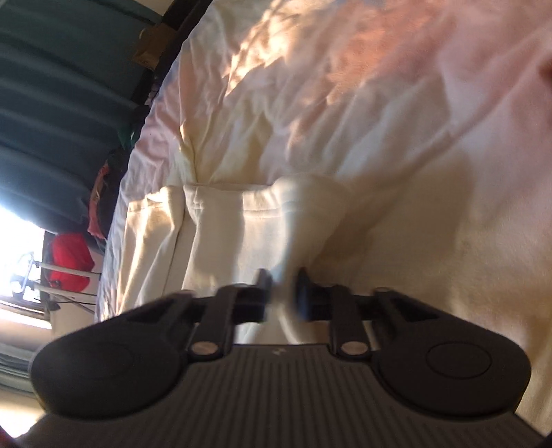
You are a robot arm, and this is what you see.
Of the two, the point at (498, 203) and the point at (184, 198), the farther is the point at (184, 198).
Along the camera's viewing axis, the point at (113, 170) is 99.1 centimeters out.
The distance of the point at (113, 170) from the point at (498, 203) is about 127.0 centimeters.
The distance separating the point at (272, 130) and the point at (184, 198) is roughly 12.9 centimeters.
